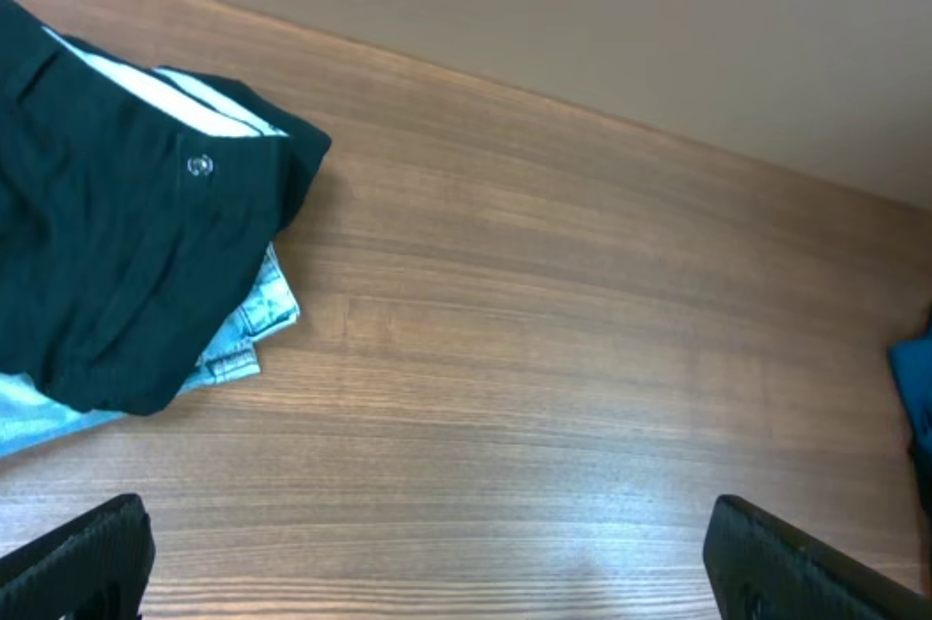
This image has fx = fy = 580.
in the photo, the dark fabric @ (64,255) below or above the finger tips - above
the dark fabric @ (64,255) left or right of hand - left
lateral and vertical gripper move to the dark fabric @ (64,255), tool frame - left 8.9 inches, down 1.8 inches
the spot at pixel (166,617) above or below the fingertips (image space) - below
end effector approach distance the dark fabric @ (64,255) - 10.3 inches
